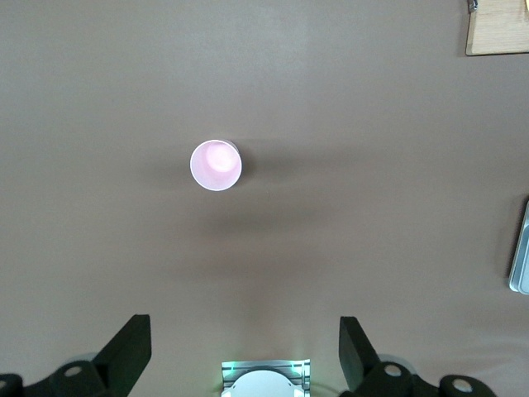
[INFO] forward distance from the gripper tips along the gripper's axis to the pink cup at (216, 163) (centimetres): 38.6
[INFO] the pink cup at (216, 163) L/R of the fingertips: left
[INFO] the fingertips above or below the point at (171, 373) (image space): above
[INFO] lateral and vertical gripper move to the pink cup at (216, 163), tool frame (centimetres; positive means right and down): (-7.6, -9.4)
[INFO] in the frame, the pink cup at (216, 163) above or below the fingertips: above
